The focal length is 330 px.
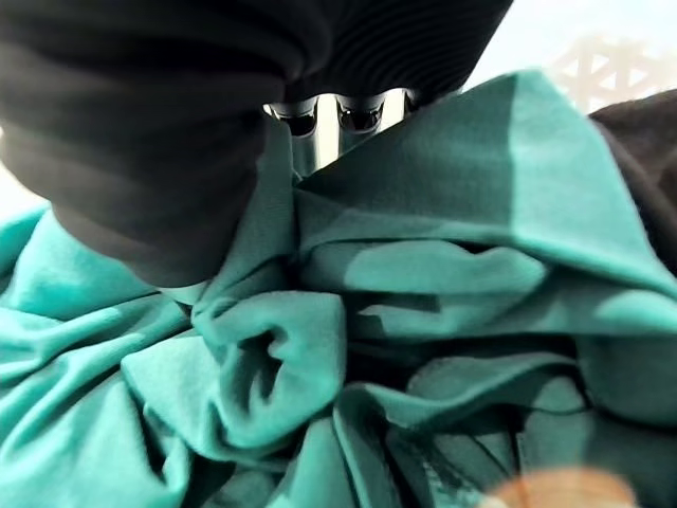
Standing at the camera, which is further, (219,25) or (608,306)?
(608,306)

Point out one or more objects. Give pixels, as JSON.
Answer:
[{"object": "dark garment", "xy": [644, 139]}, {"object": "teal cloth", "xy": [423, 266]}]

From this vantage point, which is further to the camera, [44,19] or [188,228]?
[188,228]

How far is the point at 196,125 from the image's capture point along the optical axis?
0.069 meters

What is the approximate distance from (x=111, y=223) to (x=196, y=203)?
0.072 feet

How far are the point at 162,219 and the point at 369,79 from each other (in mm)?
61

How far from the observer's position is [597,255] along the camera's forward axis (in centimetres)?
8.7

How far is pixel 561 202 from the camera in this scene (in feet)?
0.293

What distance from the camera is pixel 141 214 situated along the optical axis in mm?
79

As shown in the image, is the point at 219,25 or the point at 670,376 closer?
the point at 219,25

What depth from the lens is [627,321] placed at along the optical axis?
0.279 feet

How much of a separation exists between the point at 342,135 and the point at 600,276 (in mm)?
78

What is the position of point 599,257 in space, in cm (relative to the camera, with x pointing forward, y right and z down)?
(8.6, 7.2, -0.3)

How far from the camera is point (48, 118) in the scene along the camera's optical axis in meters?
0.060

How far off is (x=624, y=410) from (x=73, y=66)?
0.149 metres

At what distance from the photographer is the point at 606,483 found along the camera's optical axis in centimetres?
8.5

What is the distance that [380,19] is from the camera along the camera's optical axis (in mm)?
68

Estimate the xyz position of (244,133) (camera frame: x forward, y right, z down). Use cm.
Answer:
(7.9, -1.8, -3.2)
